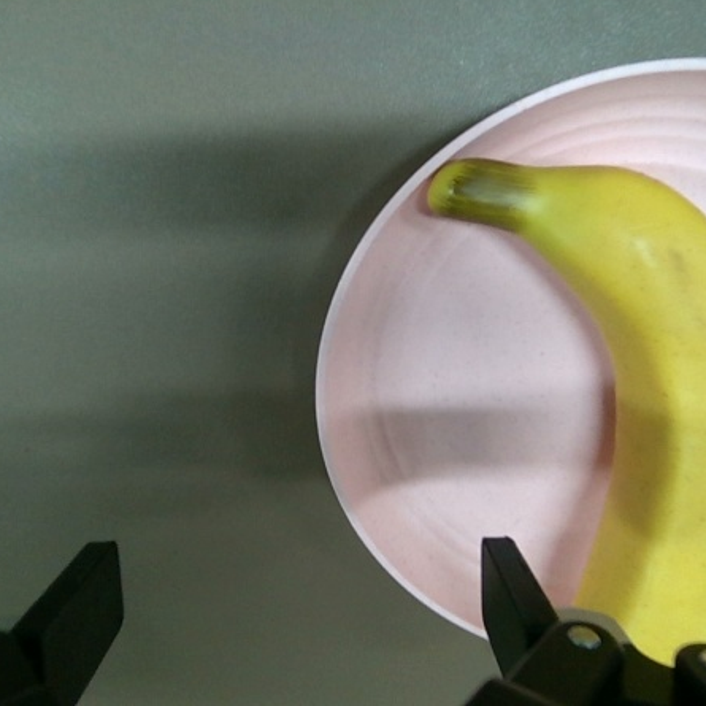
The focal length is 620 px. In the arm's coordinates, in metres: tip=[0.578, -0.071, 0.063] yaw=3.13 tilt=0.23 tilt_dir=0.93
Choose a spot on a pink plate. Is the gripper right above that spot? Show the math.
Pink plate: pixel (467, 381)
Going straight down, the gripper lands at: (324, 473)
Gap right in the image ≈ 0.047 m
Gap up in the image ≈ 0.026 m
Image right, in the arm's axes = (cos(yaw), sin(yaw)) = (cos(3.13), sin(3.13)) = (-1.000, 0.012)
Image up, in the arm's axes = (-sin(yaw), cos(yaw)) = (-0.012, -1.000)
Move = gap right × image right + gap up × image up = 0.047 × (-1.000, 0.012) + 0.026 × (-0.012, -1.000) = (-0.047, -0.025) m
Goal = tip + move = (0.578, -0.071) + (-0.047, -0.025) = (0.531, -0.096) m
Length of the move = √((-0.047)² + (-0.025)²) = 0.053 m
Lined up (within 0.02 m)? 0.053 ≥ 0.02, so no
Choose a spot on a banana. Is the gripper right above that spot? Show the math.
Banana: pixel (667, 292)
Going straight down, the gripper lands at: (324, 473)
Gap right in the image ≈ 0.093 m
Gap up in the image ≈ 0.067 m
Image right, in the arm's axes = (cos(yaw), sin(yaw)) = (cos(3.13), sin(3.13)) = (-1.000, 0.012)
Image up, in the arm's axes = (-sin(yaw), cos(yaw)) = (-0.012, -1.000)
Move = gap right × image right + gap up × image up = 0.093 × (-1.000, 0.012) + 0.067 × (-0.012, -1.000) = (-0.094, -0.066) m
Goal = tip + move = (0.578, -0.071) + (-0.094, -0.066) = (0.484, -0.137) m
Length of the move = √((-0.094)² + (-0.066)²) = 0.115 m
Lined up (within 0.02 m)? 0.115 ≥ 0.02, so no
